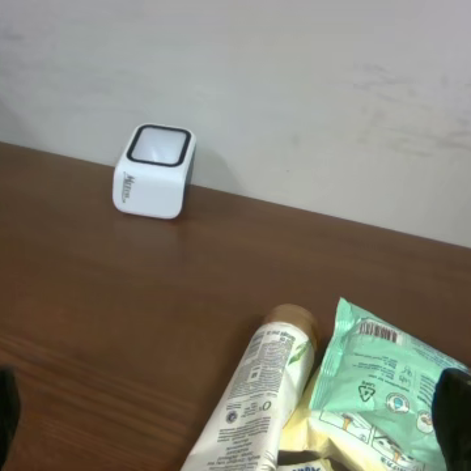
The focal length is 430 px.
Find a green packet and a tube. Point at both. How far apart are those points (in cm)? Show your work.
Green packet: at (382, 368), depth ≈ 25.2 cm
Tube: at (237, 444), depth ≈ 24.1 cm
Gap in the image plane ≈ 9.6 cm
Depth gap = 25.2 - 24.1 = 1.1 cm
Straight-line distance = √(gap in the image plane² + depth gap²) = √(9.6² + 1.1²) = 9.7 cm
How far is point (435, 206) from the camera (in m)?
0.580
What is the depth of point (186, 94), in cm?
61.3
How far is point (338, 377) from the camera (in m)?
0.254
